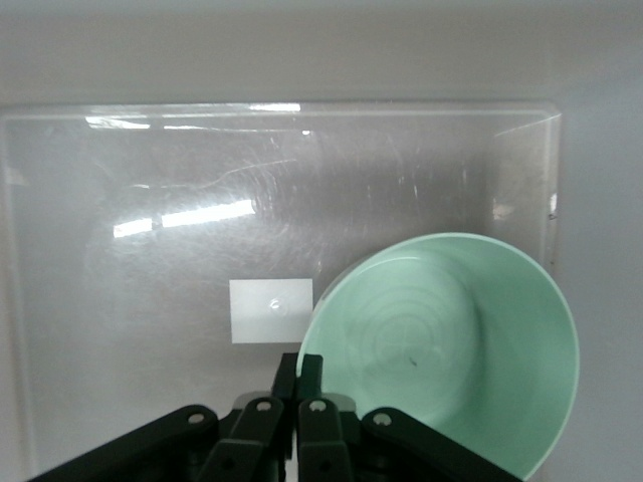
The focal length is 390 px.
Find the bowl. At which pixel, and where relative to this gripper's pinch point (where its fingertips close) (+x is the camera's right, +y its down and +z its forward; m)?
(452,342), offset (0.078, -0.010, 0.043)

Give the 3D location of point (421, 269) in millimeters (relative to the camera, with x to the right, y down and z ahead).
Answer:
(50, 13, 203)

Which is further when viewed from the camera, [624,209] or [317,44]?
[624,209]

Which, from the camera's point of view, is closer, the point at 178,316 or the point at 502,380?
the point at 502,380

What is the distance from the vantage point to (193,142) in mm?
201

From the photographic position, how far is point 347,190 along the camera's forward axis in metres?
0.20

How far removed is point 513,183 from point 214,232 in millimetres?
161

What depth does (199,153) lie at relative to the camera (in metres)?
0.20

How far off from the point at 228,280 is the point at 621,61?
20.0 cm

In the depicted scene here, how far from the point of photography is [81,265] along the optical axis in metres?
0.21

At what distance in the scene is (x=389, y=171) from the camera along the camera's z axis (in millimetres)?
204

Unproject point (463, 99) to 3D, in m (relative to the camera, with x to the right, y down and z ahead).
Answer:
(0.071, -0.075, 0.199)

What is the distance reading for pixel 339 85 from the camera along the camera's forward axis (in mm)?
178

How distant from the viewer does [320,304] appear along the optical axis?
0.534ft

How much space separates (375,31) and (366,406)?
6.87 inches

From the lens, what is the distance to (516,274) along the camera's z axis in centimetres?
16.7

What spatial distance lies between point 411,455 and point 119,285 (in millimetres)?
177

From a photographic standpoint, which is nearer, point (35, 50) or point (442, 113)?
point (35, 50)
